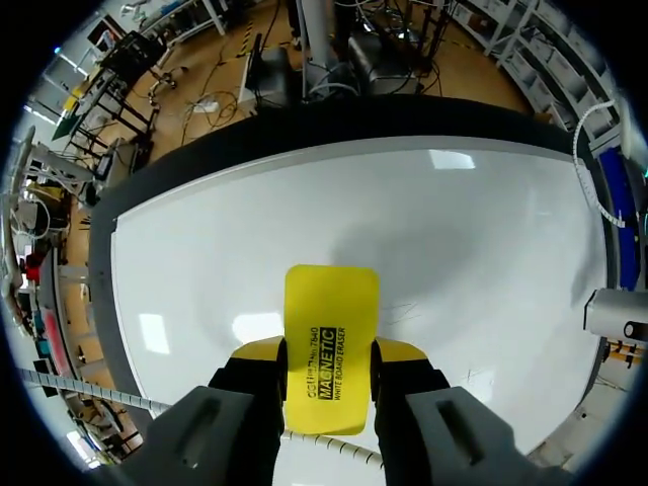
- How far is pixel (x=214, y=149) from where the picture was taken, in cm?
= 19.6
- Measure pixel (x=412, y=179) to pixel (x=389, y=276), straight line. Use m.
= 0.089
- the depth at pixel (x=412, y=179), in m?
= 0.174
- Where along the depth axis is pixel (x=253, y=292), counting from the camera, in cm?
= 17.6
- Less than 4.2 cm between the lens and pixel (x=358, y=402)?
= no
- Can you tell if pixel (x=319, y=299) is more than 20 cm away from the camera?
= no
